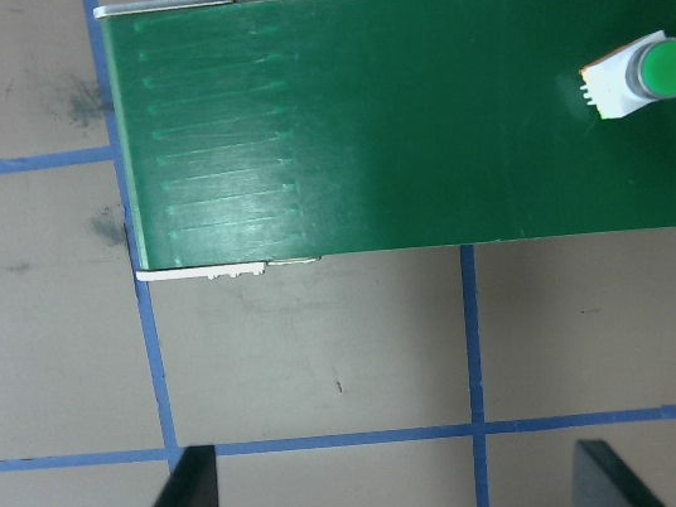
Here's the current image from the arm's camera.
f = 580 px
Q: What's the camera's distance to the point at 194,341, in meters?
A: The point at 194,341 sits about 0.446 m away.
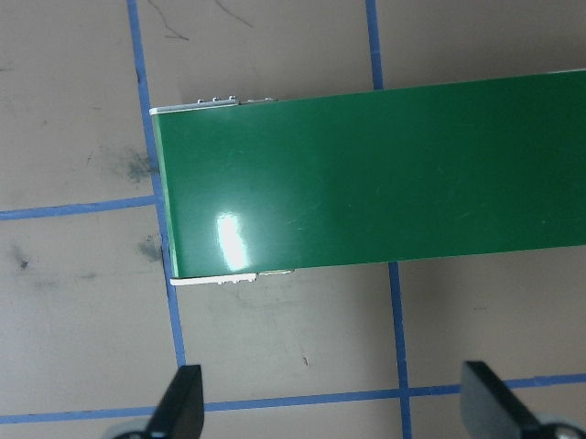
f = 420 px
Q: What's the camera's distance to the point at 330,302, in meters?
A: The point at 330,302 sits about 0.455 m away.
